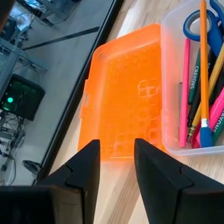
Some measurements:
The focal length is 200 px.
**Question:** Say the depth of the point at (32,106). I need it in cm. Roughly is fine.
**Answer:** 265 cm

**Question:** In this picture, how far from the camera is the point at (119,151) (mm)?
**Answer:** 300 mm

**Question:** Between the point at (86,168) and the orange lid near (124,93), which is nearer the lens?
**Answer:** the point at (86,168)

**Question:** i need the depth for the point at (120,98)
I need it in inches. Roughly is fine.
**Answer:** 14 in

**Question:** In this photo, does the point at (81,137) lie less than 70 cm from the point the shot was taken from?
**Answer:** yes

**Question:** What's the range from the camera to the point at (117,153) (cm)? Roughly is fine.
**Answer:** 30 cm

